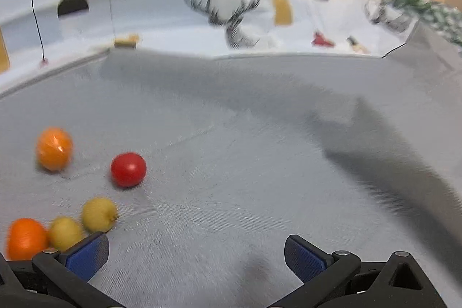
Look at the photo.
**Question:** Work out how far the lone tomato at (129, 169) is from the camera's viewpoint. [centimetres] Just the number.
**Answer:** 21.3

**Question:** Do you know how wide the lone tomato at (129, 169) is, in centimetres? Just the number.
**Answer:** 3.0

